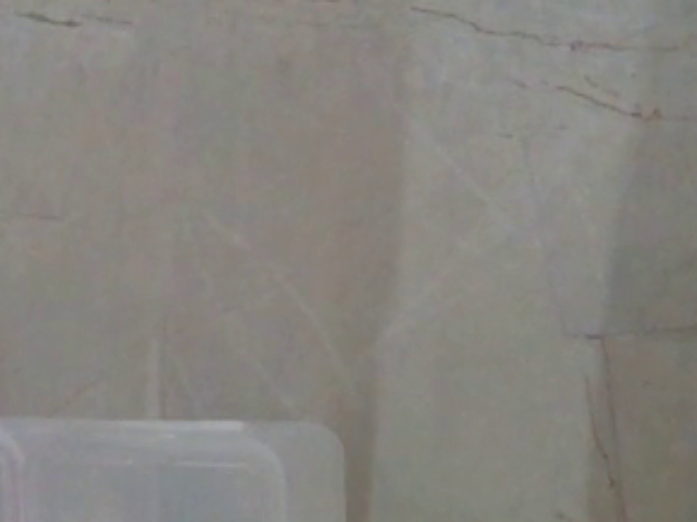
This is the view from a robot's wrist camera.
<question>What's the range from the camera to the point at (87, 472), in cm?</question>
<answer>9.0</answer>
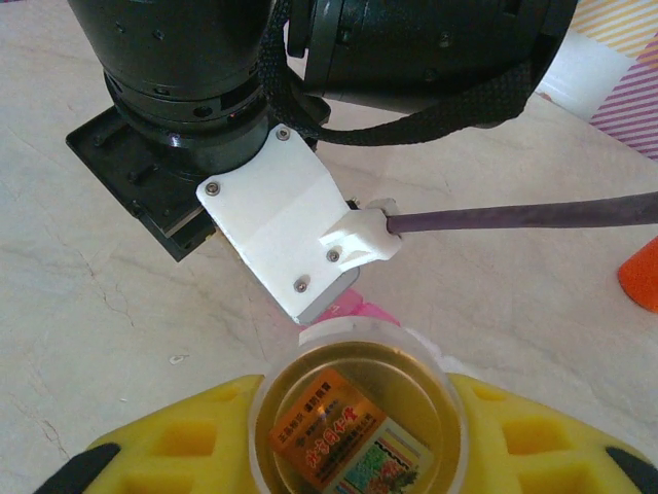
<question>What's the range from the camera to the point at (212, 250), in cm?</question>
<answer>30.1</answer>
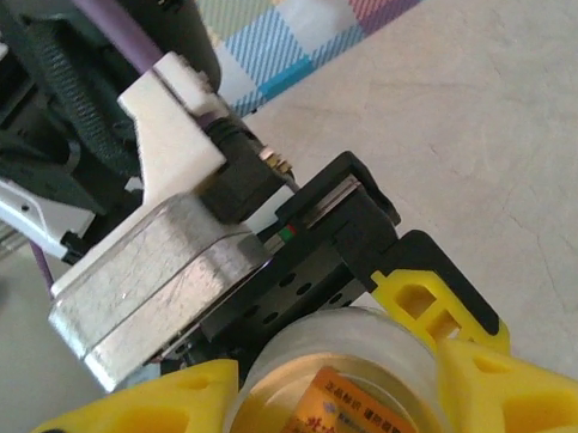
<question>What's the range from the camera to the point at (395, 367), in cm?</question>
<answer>7.8</answer>
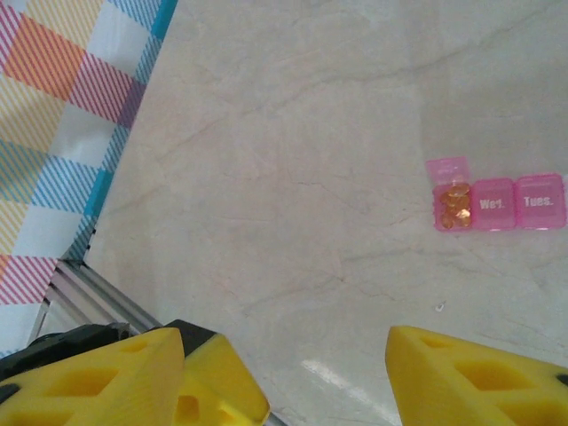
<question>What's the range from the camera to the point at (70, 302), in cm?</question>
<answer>57.3</answer>
